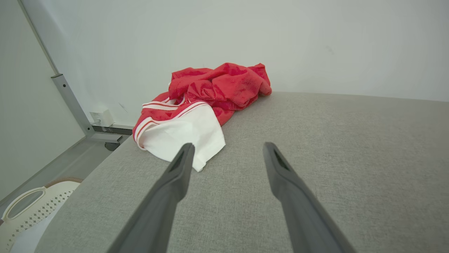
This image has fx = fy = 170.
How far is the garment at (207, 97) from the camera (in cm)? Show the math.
Physical size ~ 20.9 cm
Opposite edges: (156, 156), (237, 65)
Size in pixels = sqrt((237 - 156)**2 + (156 - 65)**2) = 122 px
Depth = focal length * physical size / size in pixels = 170 * 20.9 / 122 = 29.1 cm
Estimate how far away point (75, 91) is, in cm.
90.8
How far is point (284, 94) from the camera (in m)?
0.420
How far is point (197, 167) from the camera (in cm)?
22.6
